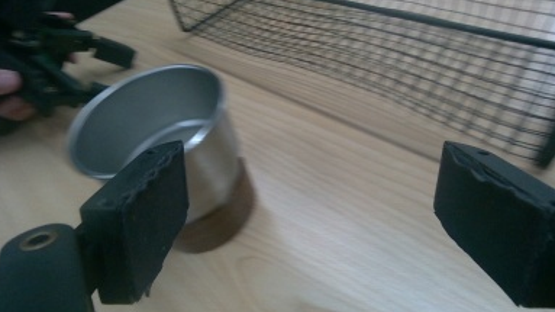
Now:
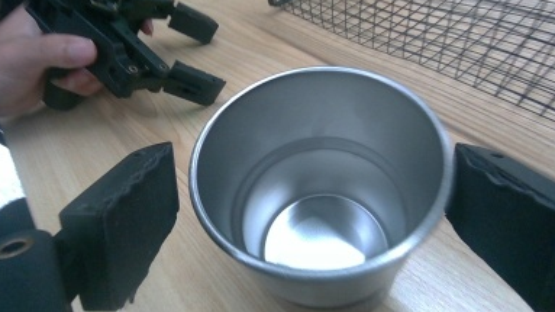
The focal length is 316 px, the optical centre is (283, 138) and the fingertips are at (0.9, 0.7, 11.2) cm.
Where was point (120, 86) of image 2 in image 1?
[46, 106]
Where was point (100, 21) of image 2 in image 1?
[23, 55]
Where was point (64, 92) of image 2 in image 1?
out of view
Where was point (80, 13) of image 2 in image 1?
[5, 50]
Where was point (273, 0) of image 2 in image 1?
[184, 27]
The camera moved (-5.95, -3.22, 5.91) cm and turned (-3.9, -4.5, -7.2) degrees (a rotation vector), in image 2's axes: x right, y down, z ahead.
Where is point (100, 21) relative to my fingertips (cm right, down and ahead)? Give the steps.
Same point in image 1: (23, 55)
Lens distortion: small
Without the rotation = (23, 55) rotated by (3.9, 4.5, 7.2) degrees = (70, 8)
Shift in x = 70 − 100 = -30 px
Pixels from centre = 70 − 283 = -213 px
Depth = (focal length × move right − pixels from centre × move ahead) / shift = (316 × (-5.95) − (-213) × 5.91) / (-30) = (-1880.2 − (-1258.83)) / (-30) = -621.37 / (-30) = 20.7 cm
Right of the camera ≈ -12.1 cm
Down from the camera ≈ -7.8 cm
From the fingertips = (right, down, depth) − fingertips = (-12.1, -7.8, 20.7) − (0.9, 0.7, 11.2) = (-13.0, -8.5, 9.5) cm
Would closing now pinch that exact spot? no
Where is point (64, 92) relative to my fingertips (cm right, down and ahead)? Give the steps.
Same point in image 1: out of view, so can't triangulate
Depth by eye ≈ 24.7 cm
Right of the camera ≈ -17.3 cm
Down from the camera ≈ -3.7 cm
From the fingertips = (right, down, depth) − fingertips = (-17.3, -3.7, 24.7) − (0.9, 0.7, 11.2) = (-18.2, -4.4, 13.5) cm
Would closing now pinch that exact spot? no
